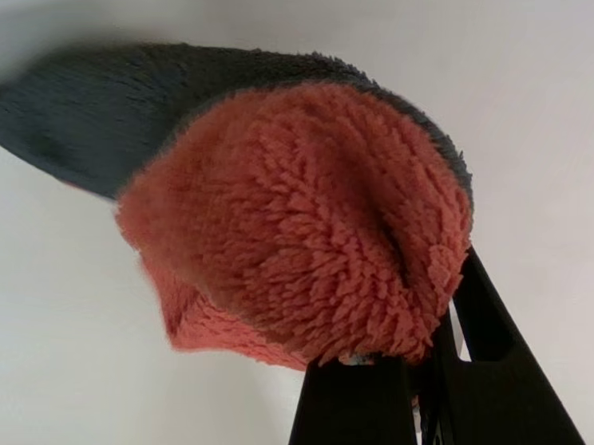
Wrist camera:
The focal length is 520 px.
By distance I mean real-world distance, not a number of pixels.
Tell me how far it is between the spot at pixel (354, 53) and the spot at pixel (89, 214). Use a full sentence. The segment joining the spot at pixel (354, 53) and the spot at pixel (89, 214) has a length of 6.0 inches.
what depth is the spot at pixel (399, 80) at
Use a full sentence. Looking through the camera, the spot at pixel (399, 80) is about 9.9 inches away.
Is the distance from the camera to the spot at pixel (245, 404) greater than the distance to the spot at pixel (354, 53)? yes
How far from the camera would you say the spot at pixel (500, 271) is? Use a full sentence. The distance between the camera and the spot at pixel (500, 271) comes out to 11.4 inches.
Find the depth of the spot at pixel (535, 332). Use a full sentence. The spot at pixel (535, 332) sits 11.9 inches from the camera.
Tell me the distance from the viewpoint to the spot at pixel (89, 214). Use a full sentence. Seen from the camera, the spot at pixel (89, 214) lies at a depth of 10.6 inches.
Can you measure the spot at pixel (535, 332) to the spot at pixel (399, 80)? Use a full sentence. The estimated distance from the spot at pixel (399, 80) to the spot at pixel (535, 332) is 6.9 inches.
